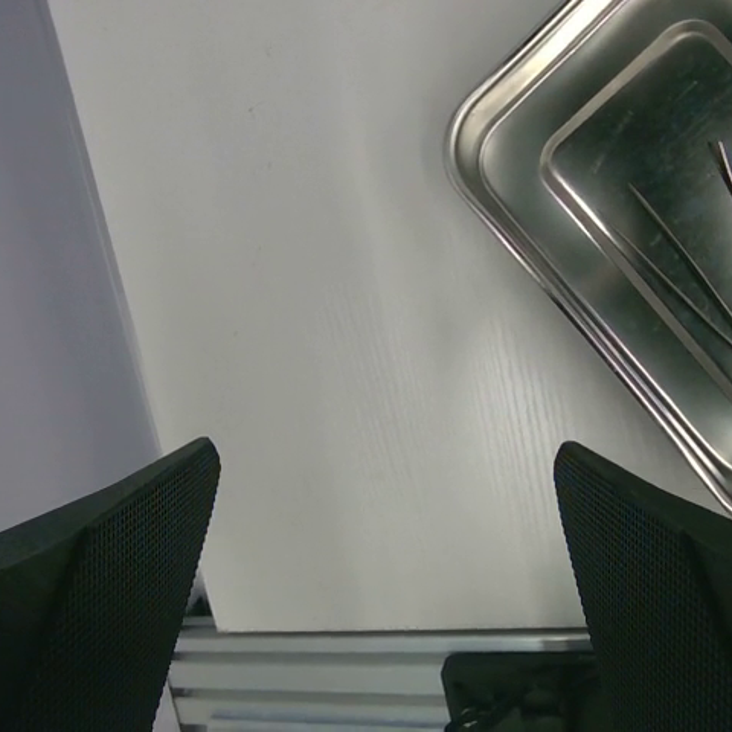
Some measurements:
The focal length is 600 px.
How far forward along the gripper's axis does the shiny steel tray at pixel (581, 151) sit relative to the gripper's fingertips, in cm? Reply in plain English.
18.4 centimetres along the approach axis.
Lateral offset direction of the shiny steel tray relative to the TCP: left or right? Reply in plain English.
Right, judging by the image.
